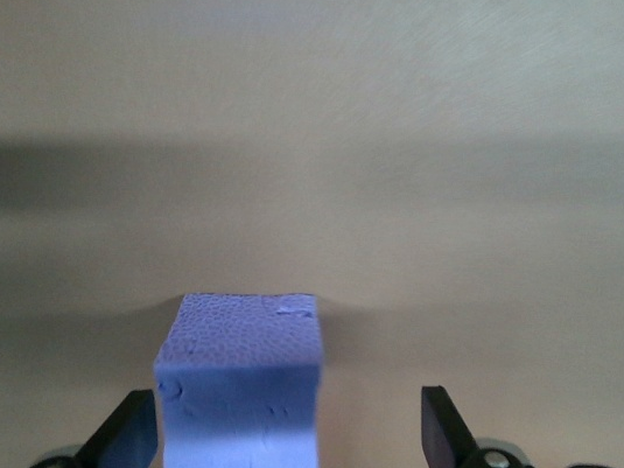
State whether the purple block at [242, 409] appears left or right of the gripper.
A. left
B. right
A
